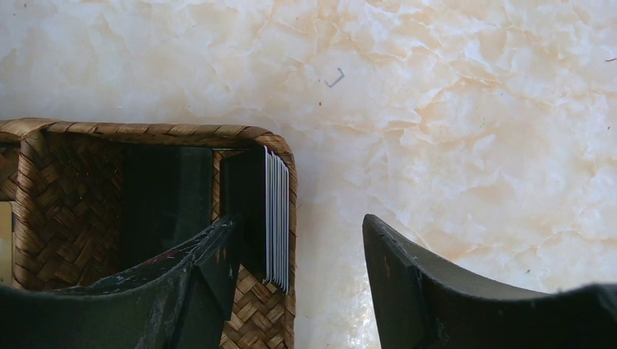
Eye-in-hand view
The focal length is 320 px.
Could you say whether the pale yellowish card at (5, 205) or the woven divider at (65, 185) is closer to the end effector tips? I'd say the woven divider.
